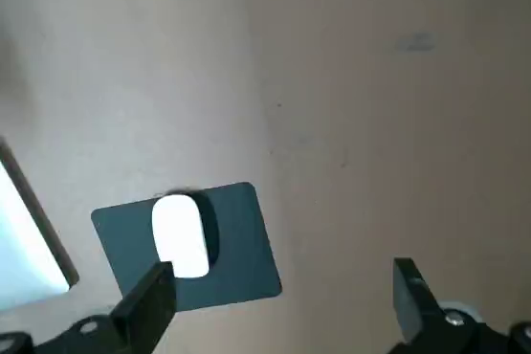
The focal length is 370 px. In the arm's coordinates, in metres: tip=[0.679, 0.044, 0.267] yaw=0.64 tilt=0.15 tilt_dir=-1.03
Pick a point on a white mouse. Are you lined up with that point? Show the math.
White mouse: pixel (175, 216)
Spot straight below the gripper: (303, 120)
Error right in the picture ≈ -0.148 m
Error up in the picture ≈ -0.109 m
Picture right, in the arm's axes = (cos(yaw), sin(yaw)) = (cos(0.64), sin(0.64)) = (0.802, 0.597)
Picture up, in the arm's axes = (-sin(yaw), cos(yaw)) = (-0.597, 0.802)
Move = error right * picture right + error up * picture up = -0.148 * (0.802, 0.597) + (-0.109) * (-0.597, 0.802) = (-0.054, -0.176) m
Goal = tip + move = (0.679, 0.044) + (-0.054, -0.176) = (0.625, -0.132) m
Distance to move = sqrt((-0.054)^2 + (-0.176)^2) = 0.184 m
Lined up (within 0.02 m)? 0.184 >= 0.02, so no
